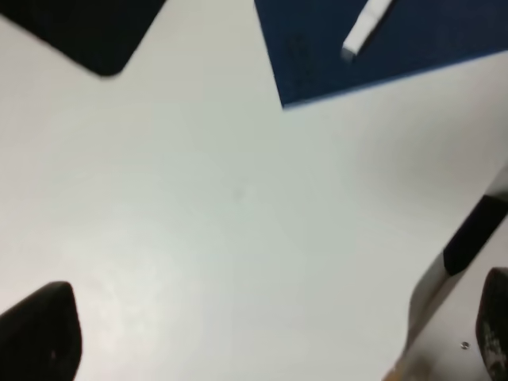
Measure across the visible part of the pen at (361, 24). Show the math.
True size ~ 1.5 cm
Edges: (355, 21), (372, 31)
Size in the image = sqrt((372 - 355)**2 + (31 - 21)**2) = 20 px
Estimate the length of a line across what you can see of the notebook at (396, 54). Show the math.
True size ~ 18.2 cm
Edges: (268, 54), (491, 54)
Size in the image = 491 - 268 = 223 px
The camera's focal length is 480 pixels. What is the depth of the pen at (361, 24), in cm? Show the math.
Distance from the camera = focal length * true size / size in the image = 480 * 1.5 / 20 = 36.0 cm
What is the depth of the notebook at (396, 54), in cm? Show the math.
Distance from the camera = focal length * true size / size in the image = 480 * 18.2 / 223 = 39.2 cm
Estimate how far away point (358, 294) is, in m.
0.403
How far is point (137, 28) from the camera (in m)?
0.416
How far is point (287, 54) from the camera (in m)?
0.408
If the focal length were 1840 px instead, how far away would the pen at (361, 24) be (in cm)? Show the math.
Distance from the camera = focal length * true size / size in the image = 1840 * 1.5 / 20 = 138.0 cm
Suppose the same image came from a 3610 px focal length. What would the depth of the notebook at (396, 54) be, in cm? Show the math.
Distance from the camera = focal length * true size / size in the image = 3610 * 18.2 / 223 = 294.6 cm
